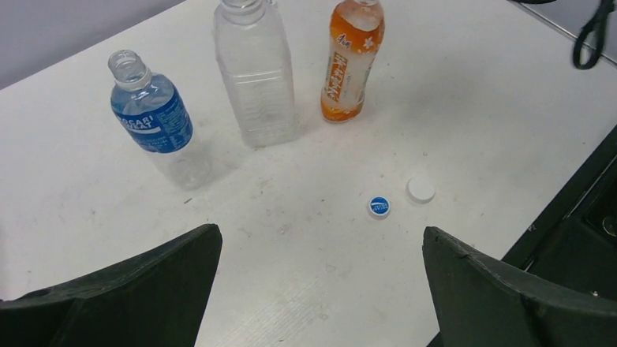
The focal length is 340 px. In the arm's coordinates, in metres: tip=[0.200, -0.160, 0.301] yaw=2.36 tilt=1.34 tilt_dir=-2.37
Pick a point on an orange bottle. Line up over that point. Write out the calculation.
Orange bottle: pixel (356, 24)
Going straight down, the gripper lands at: (314, 313)
Gap right in the image ≈ 0.033 m
Gap up in the image ≈ 0.271 m
Image right, in the arm's axes = (cos(yaw), sin(yaw)) = (cos(2.36), sin(2.36)) = (-0.710, 0.704)
Image up, in the arm's axes = (-sin(yaw), cos(yaw)) = (-0.704, -0.710)
Move = gap right · image right + gap up · image up = 0.033 · (-0.710, 0.704) + 0.271 · (-0.704, -0.710) = (-0.214, -0.169) m
New position = tip + move = (0.200, -0.160) + (-0.214, -0.169) = (-0.014, -0.329) m
Length of the move = √((-0.214)² + (-0.169)²) = 0.273 m
Lined up to begin with (within 0.02 m)? 0.273 ≥ 0.02, so no
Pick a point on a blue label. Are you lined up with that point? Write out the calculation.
Blue label: pixel (158, 128)
Going straight down, the gripper lands at: (314, 313)
Gap right in the image ≈ -0.166 m
Gap up in the image ≈ 0.160 m
Image right, in the arm's axes = (cos(yaw), sin(yaw)) = (cos(2.36), sin(2.36)) = (-0.710, 0.704)
Image up, in the arm's axes = (-sin(yaw), cos(yaw)) = (-0.704, -0.710)
Move = gap right · image right + gap up · image up = -0.166 · (-0.710, 0.704) + 0.160 · (-0.704, -0.710) = (0.005, -0.230) m
New position = tip + move = (0.200, -0.160) + (0.005, -0.230) = (0.205, -0.390) m
Length of the move = √(0.005² + (-0.230)²) = 0.230 m
Lined up (within 0.02 m)? 0.230 ≥ 0.02, so no
